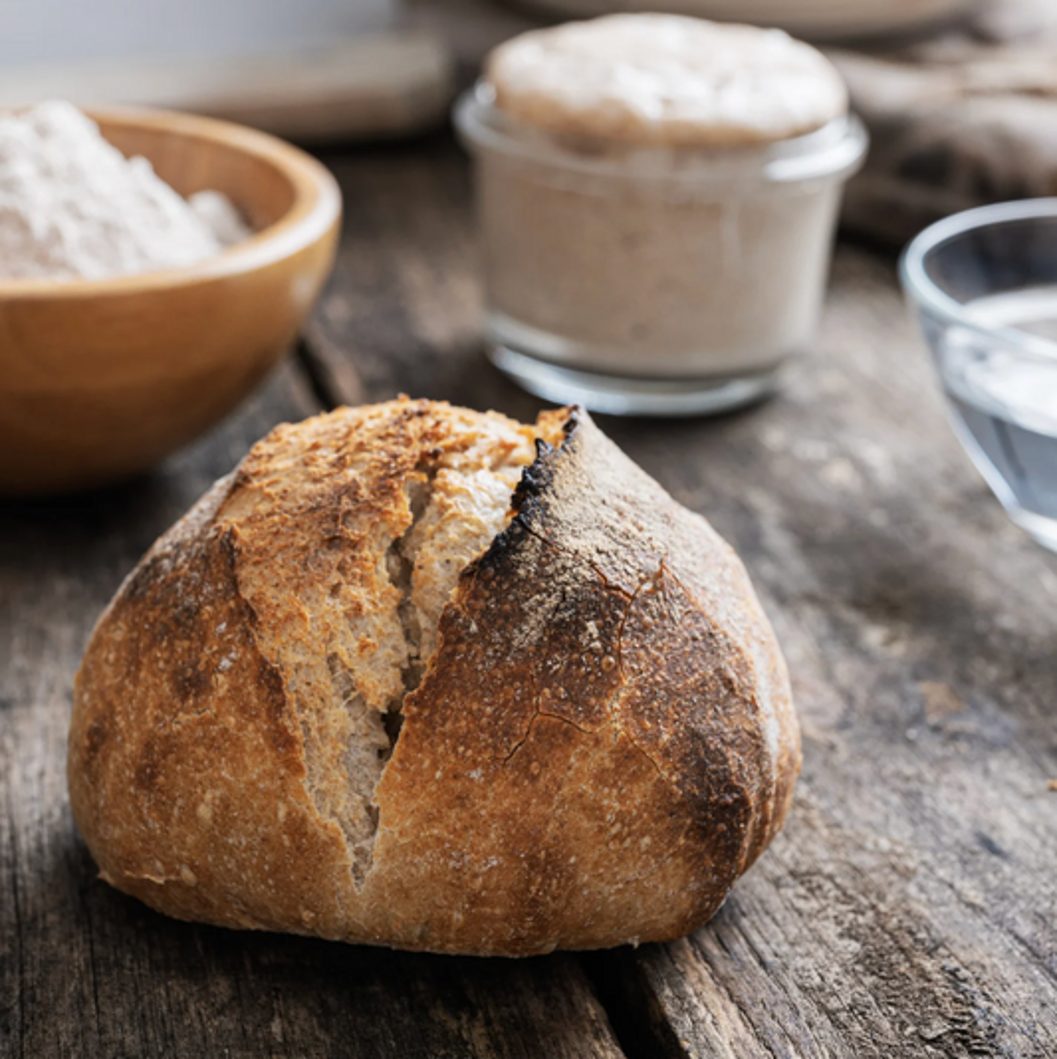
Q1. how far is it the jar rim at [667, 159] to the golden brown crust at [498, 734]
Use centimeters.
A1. 22.7 centimetres

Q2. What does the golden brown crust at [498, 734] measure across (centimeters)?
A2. 13.9 centimetres

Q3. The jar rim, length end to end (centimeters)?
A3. 11.2 centimetres

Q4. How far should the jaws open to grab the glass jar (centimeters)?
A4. 9.7 centimetres

